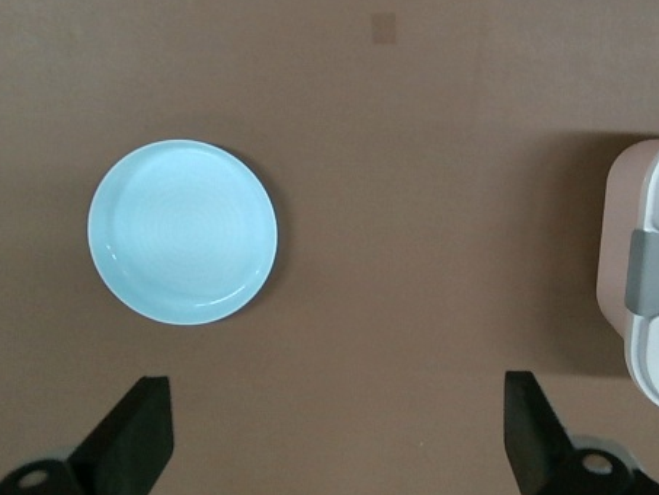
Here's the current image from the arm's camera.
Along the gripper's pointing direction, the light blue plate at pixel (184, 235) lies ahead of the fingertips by 40.1 centimeters.
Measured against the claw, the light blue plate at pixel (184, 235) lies left.
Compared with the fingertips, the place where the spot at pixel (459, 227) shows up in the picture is higher.
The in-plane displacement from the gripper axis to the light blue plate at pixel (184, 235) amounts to 18.5 centimeters left and 3.6 centimeters down.
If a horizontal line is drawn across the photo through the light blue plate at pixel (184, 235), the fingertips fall below it.
